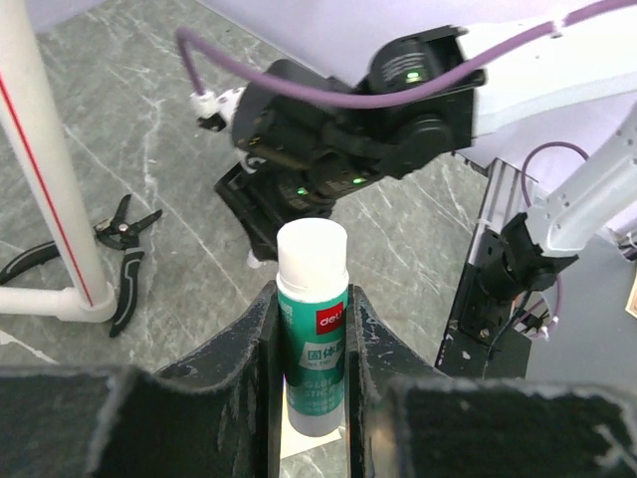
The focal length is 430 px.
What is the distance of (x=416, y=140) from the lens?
0.937 ft

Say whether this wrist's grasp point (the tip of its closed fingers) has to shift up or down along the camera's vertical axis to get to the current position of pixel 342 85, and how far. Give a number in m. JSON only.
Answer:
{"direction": "up", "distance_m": 0.131}

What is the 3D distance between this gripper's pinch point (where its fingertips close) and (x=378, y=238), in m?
0.482

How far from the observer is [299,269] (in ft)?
0.345

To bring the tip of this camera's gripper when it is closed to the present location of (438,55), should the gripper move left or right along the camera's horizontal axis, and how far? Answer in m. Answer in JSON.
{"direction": "right", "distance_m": 0.082}

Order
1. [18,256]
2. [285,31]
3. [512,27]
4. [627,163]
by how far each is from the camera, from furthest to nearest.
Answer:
[285,31] → [18,256] → [627,163] → [512,27]

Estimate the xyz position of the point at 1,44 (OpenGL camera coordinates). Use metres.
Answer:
(-0.126, 0.077, -0.175)

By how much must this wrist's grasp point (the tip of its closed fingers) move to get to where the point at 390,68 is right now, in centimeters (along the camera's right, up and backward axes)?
(4.9, 13.6, -14.6)

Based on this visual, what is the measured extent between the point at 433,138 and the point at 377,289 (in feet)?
1.051

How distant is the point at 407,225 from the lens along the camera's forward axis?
65.1cm

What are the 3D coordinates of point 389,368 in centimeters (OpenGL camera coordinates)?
(1.3, -2.4, -7.8)

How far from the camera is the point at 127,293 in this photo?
46.7cm

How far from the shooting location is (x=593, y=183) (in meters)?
0.427

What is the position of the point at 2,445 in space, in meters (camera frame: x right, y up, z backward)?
(-0.023, -0.015, -0.031)

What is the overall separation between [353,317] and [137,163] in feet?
1.744

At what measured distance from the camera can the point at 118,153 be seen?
566 millimetres

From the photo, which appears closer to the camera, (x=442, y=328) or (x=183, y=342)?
(x=183, y=342)

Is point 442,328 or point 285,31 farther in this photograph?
point 285,31

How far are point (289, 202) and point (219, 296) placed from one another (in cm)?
17.4

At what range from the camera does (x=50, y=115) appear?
21.6 centimetres

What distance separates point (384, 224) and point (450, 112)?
363mm

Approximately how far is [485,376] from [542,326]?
0.140 metres

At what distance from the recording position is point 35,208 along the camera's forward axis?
49.6 centimetres

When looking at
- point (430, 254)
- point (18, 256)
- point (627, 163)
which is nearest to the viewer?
point (627, 163)

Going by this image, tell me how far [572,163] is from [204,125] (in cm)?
66.4

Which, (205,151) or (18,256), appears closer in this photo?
(18,256)

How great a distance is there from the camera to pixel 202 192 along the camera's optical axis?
1.881 ft
